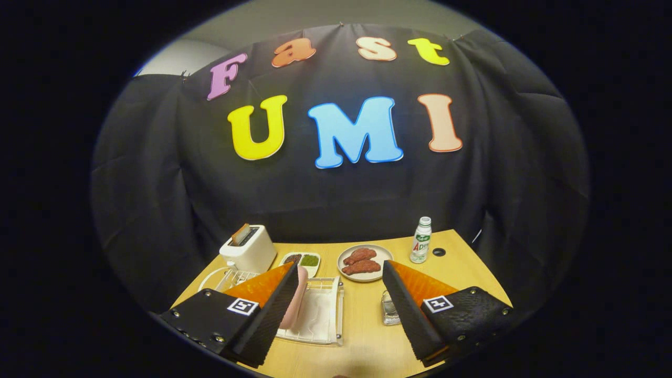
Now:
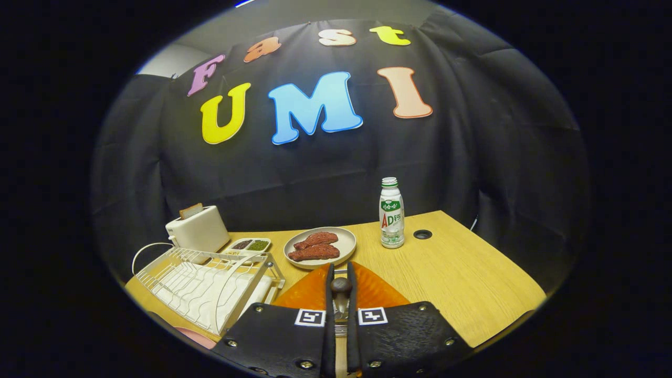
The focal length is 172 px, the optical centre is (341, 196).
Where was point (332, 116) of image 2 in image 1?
[375, 146]
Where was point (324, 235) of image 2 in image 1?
[365, 251]
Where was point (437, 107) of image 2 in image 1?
[465, 139]
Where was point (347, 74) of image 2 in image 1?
[391, 101]
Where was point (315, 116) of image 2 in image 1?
[359, 144]
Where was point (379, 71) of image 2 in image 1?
[419, 98]
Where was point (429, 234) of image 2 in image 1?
[443, 252]
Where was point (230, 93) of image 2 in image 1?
[263, 105]
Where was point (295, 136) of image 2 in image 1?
[339, 163]
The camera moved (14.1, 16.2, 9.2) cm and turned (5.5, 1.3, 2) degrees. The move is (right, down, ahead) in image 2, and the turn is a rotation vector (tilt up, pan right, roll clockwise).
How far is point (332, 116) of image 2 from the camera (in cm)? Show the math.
Same point in image 1: (375, 146)
Lens distortion: too large to triangulate
Depth by eye ≈ 55.6 cm
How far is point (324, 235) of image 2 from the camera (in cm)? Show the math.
Same point in image 1: (365, 251)
Lens distortion: too large to triangulate
Depth by eye ≈ 50.7 cm
